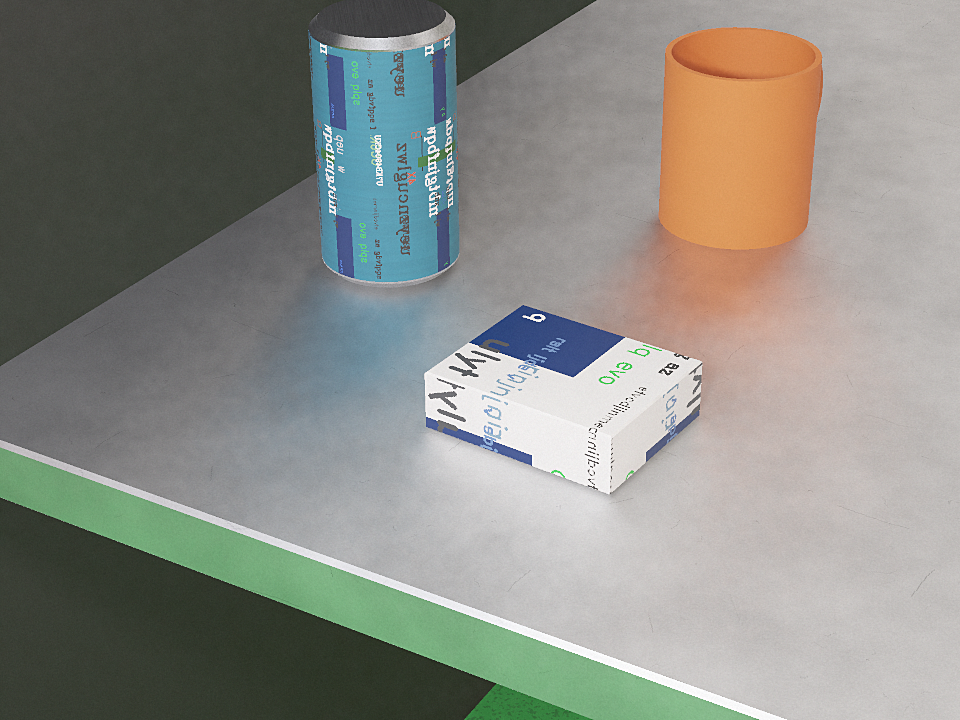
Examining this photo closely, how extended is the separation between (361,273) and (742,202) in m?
0.185

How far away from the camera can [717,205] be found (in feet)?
2.860

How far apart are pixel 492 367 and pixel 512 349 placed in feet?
0.055

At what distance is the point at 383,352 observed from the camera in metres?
0.797

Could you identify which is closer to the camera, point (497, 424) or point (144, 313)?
point (497, 424)

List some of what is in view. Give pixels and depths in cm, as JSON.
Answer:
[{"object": "box", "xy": [564, 397], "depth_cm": 71.0}, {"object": "mug", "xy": [738, 136], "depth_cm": 85.2}]

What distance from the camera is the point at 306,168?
120.9 centimetres

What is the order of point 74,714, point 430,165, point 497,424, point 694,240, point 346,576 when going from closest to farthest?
point 346,576 < point 497,424 < point 430,165 < point 694,240 < point 74,714

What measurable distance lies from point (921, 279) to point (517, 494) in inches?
10.28

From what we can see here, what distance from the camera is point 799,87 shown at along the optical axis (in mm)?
848

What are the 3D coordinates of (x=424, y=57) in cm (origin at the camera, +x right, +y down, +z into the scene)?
(-2.4, -13.2, 79.7)

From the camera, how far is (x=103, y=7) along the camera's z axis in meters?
0.998

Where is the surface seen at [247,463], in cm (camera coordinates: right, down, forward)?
(-9.2, 4.1, 72.0)

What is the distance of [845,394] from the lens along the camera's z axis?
29.97 inches

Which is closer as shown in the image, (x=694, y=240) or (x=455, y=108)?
(x=455, y=108)

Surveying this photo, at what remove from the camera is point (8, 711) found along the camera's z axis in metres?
1.077

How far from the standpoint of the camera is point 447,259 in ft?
2.805

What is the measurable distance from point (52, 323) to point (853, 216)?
44.6 cm
